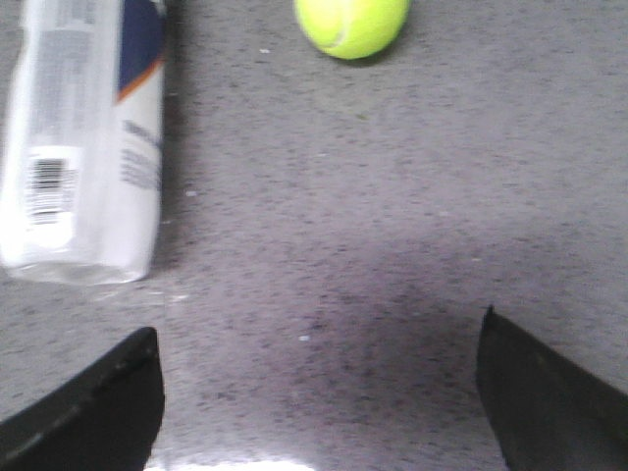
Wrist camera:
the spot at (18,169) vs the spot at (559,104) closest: the spot at (18,169)
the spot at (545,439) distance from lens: 3.4 inches
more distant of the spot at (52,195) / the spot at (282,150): the spot at (282,150)
